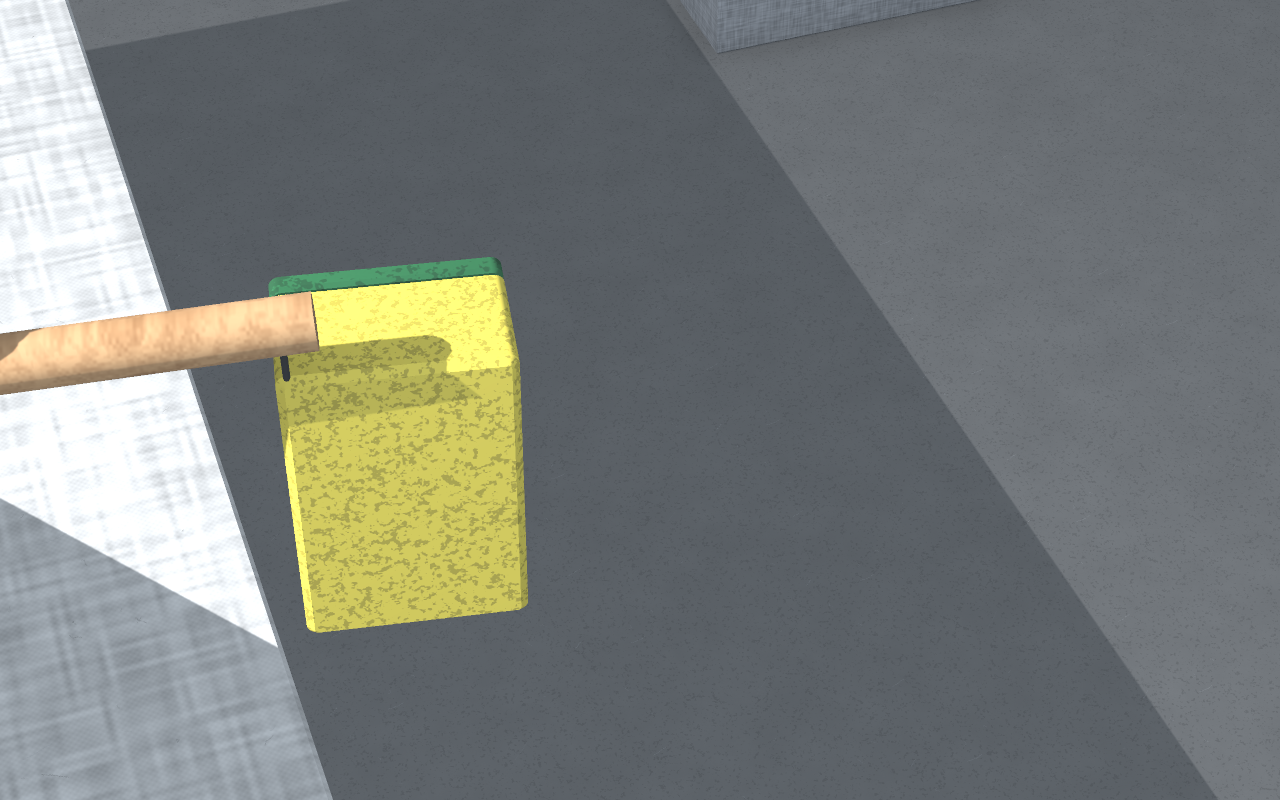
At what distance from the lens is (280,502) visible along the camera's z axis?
2.075m

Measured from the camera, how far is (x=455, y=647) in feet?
6.381

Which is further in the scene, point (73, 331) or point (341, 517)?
point (341, 517)

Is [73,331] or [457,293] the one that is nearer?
[73,331]

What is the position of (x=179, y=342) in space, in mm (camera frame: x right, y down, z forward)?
(-102, -13, 504)

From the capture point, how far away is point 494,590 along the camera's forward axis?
578 millimetres

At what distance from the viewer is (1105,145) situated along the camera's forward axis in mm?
2487

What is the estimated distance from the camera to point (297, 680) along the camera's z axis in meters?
1.917

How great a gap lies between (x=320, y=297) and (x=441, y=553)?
72mm

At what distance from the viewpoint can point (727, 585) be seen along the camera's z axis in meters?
1.999

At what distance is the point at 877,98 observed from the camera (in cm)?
255.3

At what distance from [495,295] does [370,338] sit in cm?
3.3

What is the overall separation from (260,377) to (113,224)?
1041 millimetres

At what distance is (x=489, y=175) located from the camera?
2445mm

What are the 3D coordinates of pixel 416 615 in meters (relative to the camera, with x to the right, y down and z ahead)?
(-0.057, 0.055, 0.580)

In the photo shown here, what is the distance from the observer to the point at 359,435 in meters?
0.536

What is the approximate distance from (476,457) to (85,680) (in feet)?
1.475

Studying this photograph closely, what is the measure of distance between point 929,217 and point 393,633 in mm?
780

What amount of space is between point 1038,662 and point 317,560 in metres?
1.447

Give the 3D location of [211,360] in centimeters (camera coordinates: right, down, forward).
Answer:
(-9.5, -0.9, 50.7)
